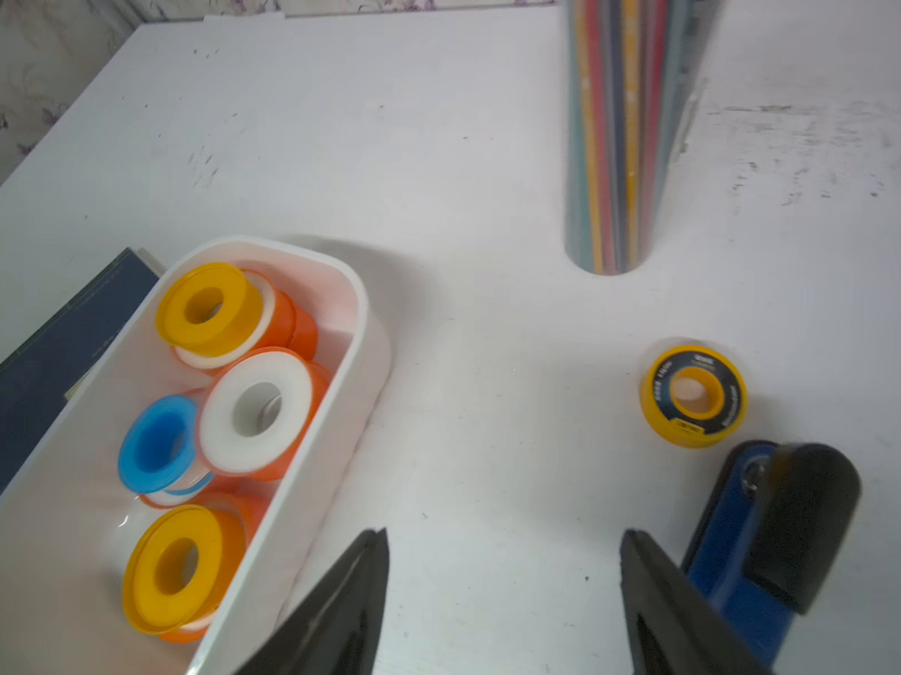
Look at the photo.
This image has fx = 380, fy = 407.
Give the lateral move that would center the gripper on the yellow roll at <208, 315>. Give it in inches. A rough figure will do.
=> About 7 inches left.
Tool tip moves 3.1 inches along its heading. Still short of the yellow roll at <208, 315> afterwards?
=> yes
